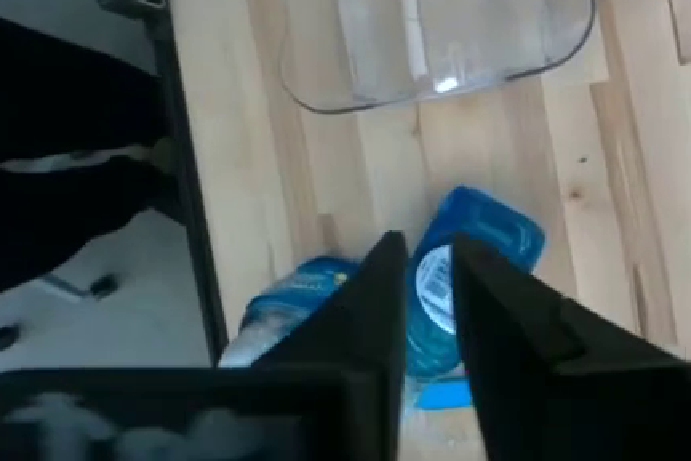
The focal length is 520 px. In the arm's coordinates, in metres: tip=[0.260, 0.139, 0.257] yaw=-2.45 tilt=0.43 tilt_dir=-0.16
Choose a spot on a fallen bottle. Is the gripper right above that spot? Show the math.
Fallen bottle: at (432, 285)
Where the gripper would land: (513, 182)
Gap right in the image ~ -0.048 m
Gap up in the image ~ -0.066 m
Image right, in the arm's axes = (cos(yaw), sin(yaw)) = (cos(-2.45), sin(-2.45)) = (-0.770, -0.638)
Image up, in the arm's axes = (-sin(yaw), cos(yaw)) = (0.638, -0.770)
Move = gap right * image right + gap up * image up = -0.048 * (-0.770, -0.638) + (-0.066) * (0.638, -0.770) = (-0.005, 0.081) m
Target = tip + move = (0.260, 0.139) + (-0.005, 0.081) = (0.255, 0.220) m
Distance to move = sqrt((-0.005)**2 + 0.081**2) = 0.081 m
Lined up (within 0.02 m)? 0.081 >= 0.02, so no
